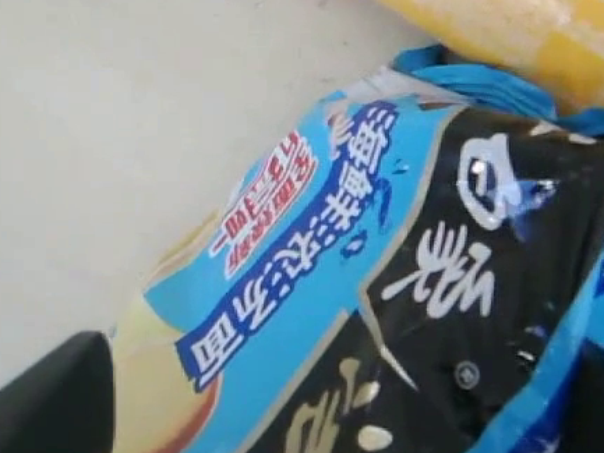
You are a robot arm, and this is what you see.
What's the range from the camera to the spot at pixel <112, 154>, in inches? 10.4
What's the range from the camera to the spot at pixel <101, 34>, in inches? 10.7
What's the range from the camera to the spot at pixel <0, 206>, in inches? 10.9
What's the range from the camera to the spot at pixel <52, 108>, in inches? 10.8
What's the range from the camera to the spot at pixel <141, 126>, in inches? 10.3
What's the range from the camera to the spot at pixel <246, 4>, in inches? 9.9
